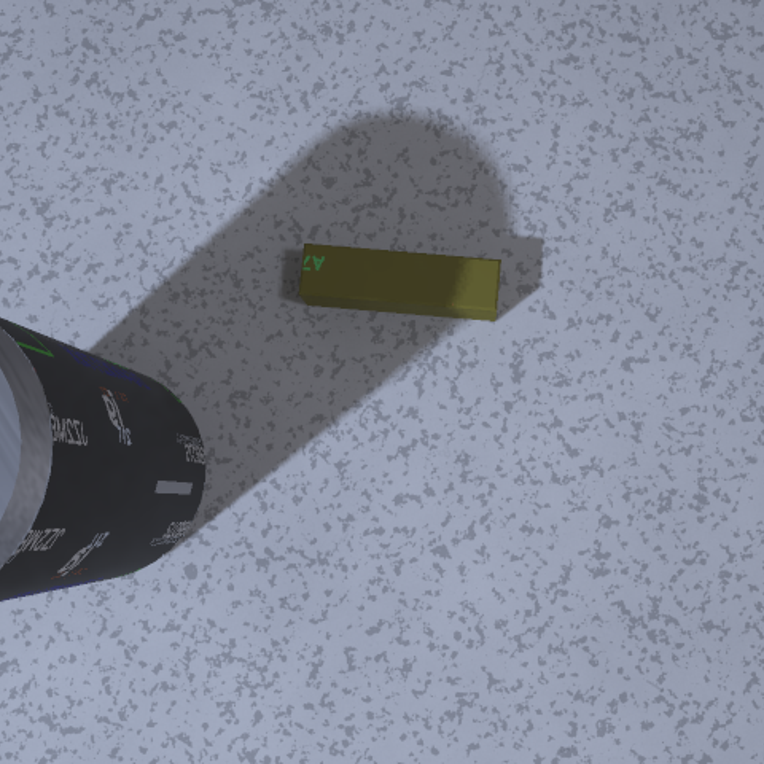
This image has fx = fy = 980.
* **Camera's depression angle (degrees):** 81°
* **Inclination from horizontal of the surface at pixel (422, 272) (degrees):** 0°
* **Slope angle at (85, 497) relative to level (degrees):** 90°
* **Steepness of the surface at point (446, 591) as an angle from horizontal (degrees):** 0°
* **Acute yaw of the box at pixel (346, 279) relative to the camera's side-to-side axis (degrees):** 6°
